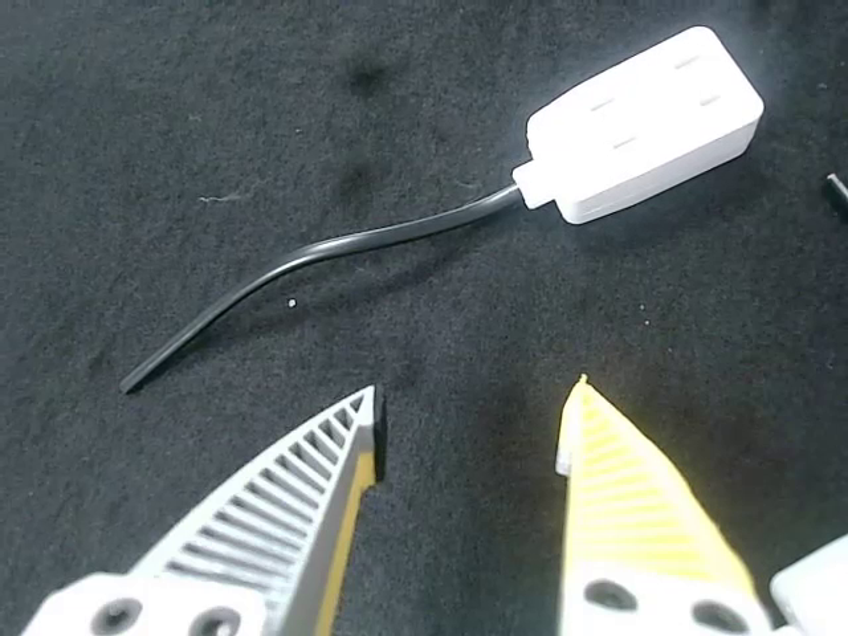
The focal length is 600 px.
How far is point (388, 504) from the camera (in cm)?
15.6
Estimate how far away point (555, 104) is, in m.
0.155
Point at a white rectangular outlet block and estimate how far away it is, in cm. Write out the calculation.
Position in the image: (643, 122)
Edge pixels: (604, 72), (663, 189)
Span in pixels = sqrt((663 - 604)**2 + (189 - 72)**2) = 131 px
True span ~ 3.3 cm
Distance = focal length * true span / span in pixels = 600 * 3.3 / 131 = 15.1 cm
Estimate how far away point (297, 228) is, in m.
0.186
